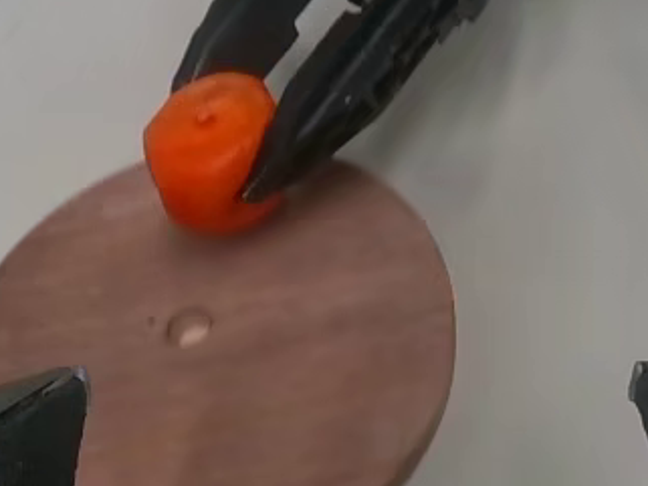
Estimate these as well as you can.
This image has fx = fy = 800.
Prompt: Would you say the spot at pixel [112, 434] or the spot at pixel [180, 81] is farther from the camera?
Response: The spot at pixel [180, 81].

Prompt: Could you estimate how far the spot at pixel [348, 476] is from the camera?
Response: Approximately 179mm.

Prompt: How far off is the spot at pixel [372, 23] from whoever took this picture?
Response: Approximately 217mm.

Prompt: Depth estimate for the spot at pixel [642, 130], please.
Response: Approximately 236mm.

